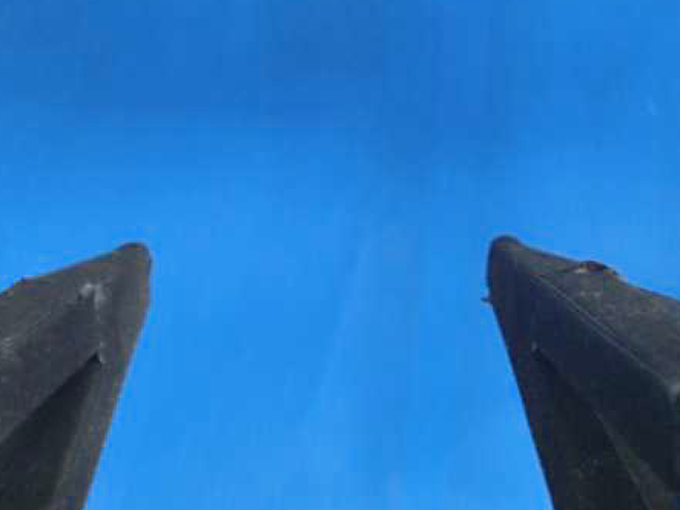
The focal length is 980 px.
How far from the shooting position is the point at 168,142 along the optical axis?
239 millimetres

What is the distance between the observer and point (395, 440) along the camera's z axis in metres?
0.249

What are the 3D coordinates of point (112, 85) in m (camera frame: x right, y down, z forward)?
(-0.055, -0.041, 0.236)

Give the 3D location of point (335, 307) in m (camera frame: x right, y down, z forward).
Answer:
(-0.001, 0.013, 0.246)

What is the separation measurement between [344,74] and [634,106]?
7.2 centimetres

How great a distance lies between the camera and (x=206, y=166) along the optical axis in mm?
240

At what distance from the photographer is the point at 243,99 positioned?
23.7 cm

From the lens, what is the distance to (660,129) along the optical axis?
239 mm

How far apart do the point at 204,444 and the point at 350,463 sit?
0.037m

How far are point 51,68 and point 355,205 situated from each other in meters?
0.081

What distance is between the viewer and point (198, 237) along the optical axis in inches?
9.57

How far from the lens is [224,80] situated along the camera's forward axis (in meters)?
0.236

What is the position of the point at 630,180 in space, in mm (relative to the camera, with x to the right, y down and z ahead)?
(72, -18, 242)

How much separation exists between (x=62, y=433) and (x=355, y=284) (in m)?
0.125

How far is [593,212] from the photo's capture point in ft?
0.797

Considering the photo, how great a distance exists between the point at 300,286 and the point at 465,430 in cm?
5.6

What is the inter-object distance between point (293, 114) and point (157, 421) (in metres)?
0.085

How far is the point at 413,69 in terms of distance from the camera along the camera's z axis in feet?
0.775
